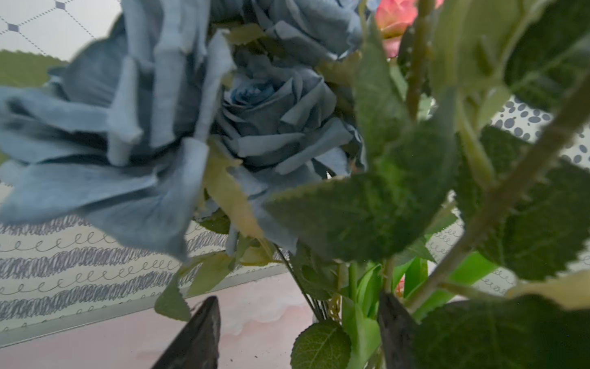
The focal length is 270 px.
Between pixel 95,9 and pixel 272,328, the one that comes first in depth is pixel 95,9.
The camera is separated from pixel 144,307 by 42 centimeters.
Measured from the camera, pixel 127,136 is 5 centimeters away.
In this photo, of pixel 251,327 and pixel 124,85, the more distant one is pixel 251,327.
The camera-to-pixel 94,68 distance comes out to 7 centimeters.
